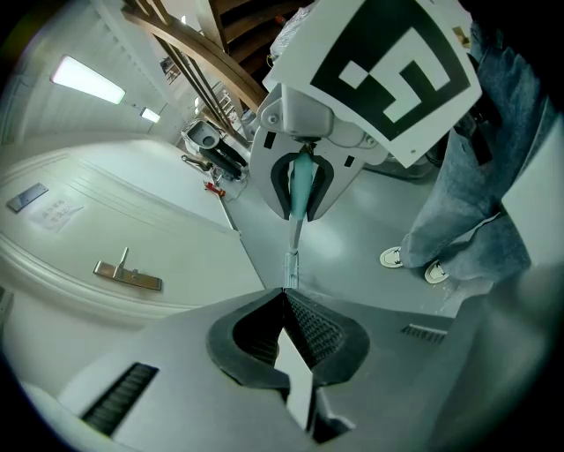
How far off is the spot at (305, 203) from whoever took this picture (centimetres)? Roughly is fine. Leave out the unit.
16

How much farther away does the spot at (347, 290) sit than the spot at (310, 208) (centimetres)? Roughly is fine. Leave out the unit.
66

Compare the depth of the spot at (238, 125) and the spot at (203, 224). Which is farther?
spot at (238, 125)

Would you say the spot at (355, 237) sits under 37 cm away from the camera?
No.

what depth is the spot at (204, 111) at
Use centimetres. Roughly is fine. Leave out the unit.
213

